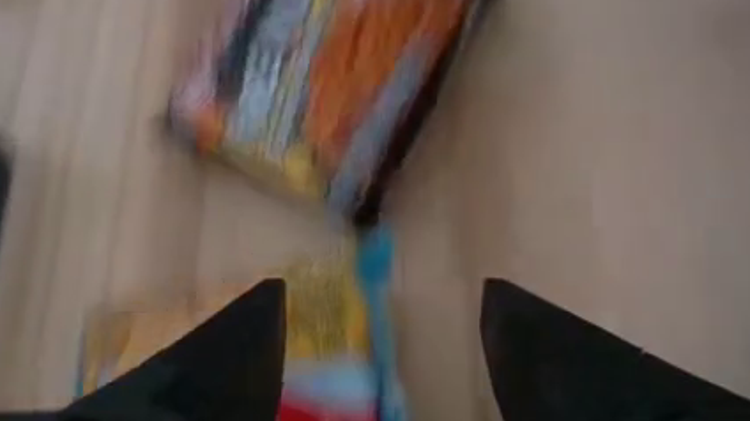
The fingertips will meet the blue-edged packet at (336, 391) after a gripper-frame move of 0.5 inches left, 2.0 inches down and 1.7 inches forward.
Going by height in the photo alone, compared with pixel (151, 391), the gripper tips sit higher.
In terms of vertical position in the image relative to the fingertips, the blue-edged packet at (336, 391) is further down.
